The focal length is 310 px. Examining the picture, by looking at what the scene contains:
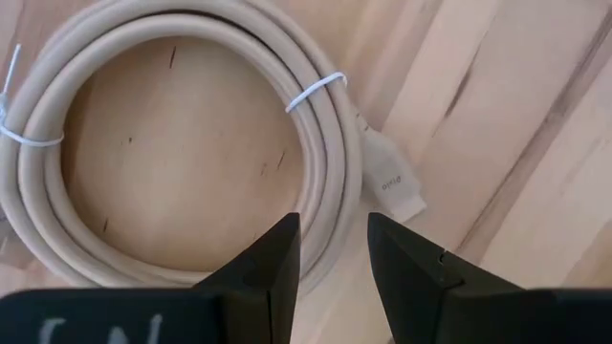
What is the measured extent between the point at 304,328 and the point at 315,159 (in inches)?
3.46

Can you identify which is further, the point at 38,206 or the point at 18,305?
the point at 38,206

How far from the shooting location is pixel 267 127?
12.4cm

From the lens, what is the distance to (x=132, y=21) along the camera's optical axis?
4.12 inches

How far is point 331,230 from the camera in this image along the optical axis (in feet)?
0.407

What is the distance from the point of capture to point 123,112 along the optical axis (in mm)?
122

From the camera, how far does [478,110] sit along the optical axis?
4.86 inches

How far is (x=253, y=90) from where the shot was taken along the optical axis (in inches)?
4.73

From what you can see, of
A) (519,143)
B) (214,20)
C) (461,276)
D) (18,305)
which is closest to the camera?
(18,305)

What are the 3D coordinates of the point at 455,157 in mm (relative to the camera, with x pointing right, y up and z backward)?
(61, 7, -129)

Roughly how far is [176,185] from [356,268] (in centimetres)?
8.8

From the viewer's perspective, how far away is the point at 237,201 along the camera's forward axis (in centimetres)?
13.3

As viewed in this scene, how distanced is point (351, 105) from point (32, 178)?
12.3 cm

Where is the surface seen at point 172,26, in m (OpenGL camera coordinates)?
(-0.046, 0.051, -0.104)

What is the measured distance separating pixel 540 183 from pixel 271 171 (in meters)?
0.116

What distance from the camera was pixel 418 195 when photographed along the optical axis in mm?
133

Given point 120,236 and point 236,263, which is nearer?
point 236,263

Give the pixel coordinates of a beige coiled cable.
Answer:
(181,143)
